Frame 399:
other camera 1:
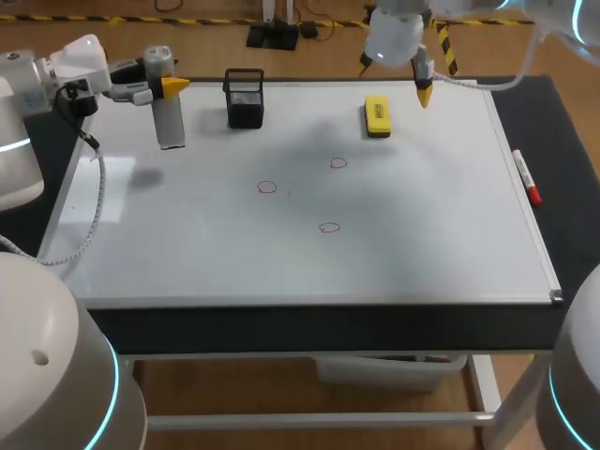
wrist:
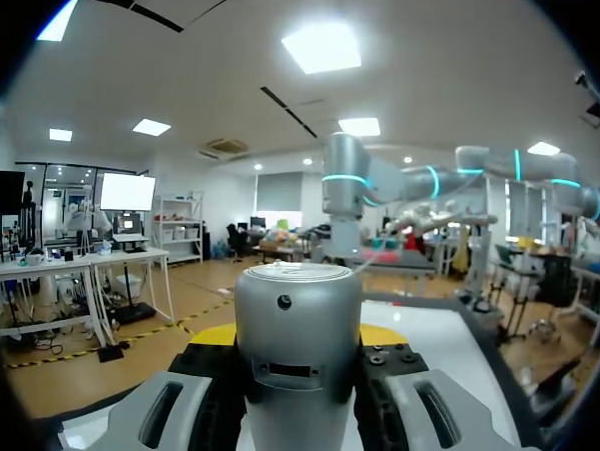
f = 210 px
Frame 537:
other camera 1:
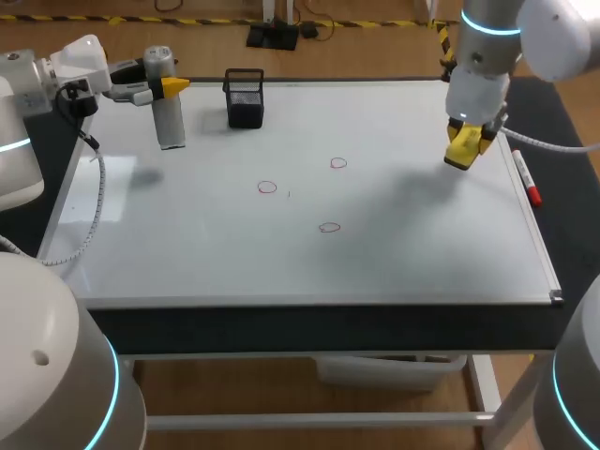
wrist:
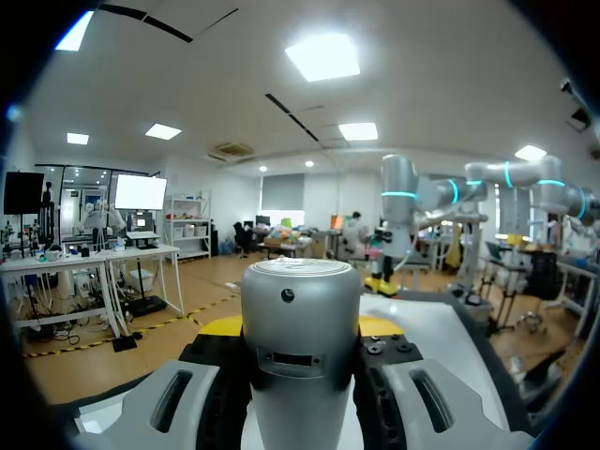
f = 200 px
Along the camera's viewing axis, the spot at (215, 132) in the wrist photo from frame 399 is 337 cm out.
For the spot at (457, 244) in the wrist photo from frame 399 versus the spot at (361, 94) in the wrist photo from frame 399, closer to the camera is the spot at (361, 94) in the wrist photo from frame 399.
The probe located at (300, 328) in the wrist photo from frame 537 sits 7 cm from the camera.
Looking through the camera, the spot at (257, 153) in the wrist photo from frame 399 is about 467 cm away.
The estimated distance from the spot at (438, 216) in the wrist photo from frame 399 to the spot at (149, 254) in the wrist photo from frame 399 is 246 cm.
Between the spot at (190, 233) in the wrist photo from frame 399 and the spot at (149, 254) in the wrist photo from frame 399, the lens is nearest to the spot at (149, 254) in the wrist photo from frame 399.
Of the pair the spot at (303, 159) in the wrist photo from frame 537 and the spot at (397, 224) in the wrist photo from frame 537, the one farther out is the spot at (303, 159) in the wrist photo from frame 537.
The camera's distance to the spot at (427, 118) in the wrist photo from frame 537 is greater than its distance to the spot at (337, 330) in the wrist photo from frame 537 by 208 cm.
